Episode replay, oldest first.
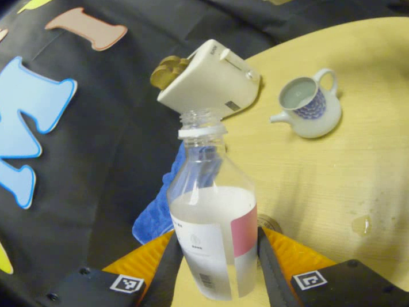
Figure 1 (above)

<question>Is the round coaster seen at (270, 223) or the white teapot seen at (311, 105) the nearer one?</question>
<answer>The white teapot</answer>
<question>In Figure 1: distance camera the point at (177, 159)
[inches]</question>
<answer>17.5 inches</answer>
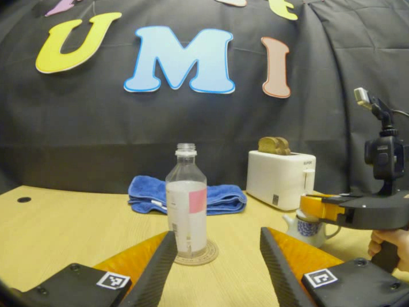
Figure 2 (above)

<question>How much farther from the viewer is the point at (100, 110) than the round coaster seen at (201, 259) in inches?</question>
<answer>10.8 inches</answer>
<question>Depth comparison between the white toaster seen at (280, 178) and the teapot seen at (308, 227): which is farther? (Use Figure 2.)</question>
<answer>The white toaster</answer>
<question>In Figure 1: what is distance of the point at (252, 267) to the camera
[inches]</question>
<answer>4.4 inches</answer>
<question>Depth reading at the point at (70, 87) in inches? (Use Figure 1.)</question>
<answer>13.7 inches</answer>
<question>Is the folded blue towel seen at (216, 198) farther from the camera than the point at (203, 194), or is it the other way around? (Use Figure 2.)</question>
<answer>The folded blue towel seen at (216, 198)</answer>
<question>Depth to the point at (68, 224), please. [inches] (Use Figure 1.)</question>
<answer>13.5 inches</answer>
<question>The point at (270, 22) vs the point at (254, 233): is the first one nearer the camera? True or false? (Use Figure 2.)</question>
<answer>False</answer>
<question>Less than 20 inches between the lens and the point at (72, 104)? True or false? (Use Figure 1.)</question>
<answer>True</answer>
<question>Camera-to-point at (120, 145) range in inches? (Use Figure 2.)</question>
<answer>21.5 inches</answer>
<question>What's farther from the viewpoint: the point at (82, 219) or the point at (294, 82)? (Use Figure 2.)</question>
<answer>The point at (294, 82)</answer>
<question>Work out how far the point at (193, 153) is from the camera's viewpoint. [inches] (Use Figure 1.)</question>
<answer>4.2 inches</answer>
